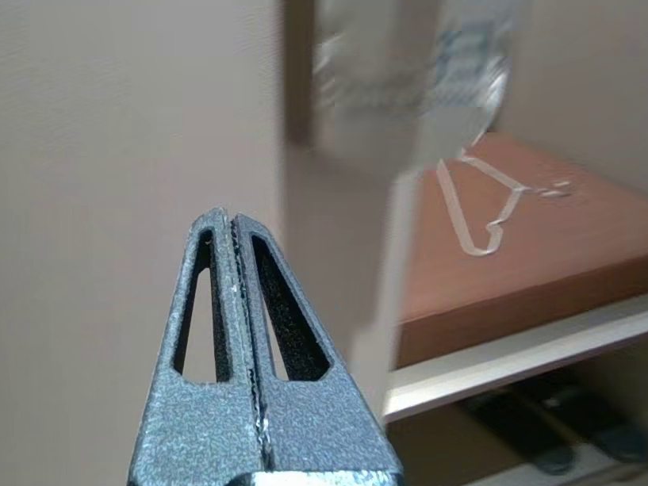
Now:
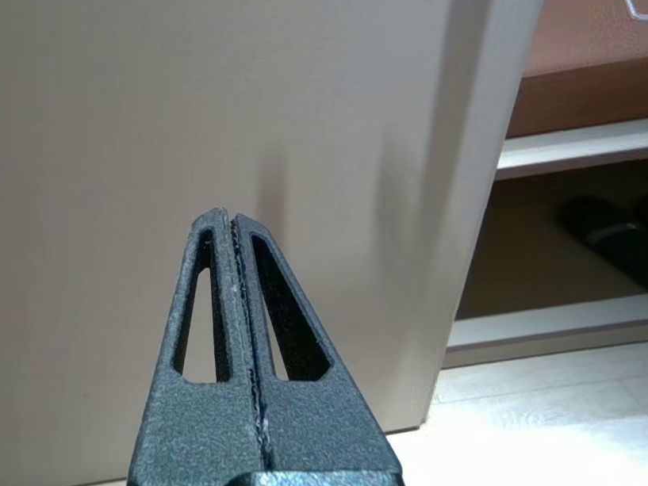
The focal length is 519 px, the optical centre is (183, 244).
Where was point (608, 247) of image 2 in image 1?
[482, 416]
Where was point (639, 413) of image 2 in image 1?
out of view
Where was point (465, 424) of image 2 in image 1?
out of view
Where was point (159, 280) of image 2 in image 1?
out of view
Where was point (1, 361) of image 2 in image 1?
out of view
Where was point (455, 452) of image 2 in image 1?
out of view
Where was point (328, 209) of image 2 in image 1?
out of view
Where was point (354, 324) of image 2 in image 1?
out of view
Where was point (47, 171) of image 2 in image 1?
out of view
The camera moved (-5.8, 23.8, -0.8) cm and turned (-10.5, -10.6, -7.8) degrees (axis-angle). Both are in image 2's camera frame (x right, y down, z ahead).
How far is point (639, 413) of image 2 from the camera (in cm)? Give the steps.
In image 1: out of view, so can't triangulate
Depth by eye ≈ 78.5 cm
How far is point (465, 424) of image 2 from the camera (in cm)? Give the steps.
In image 1: out of view, so can't triangulate
Depth by eye ≈ 80.3 cm
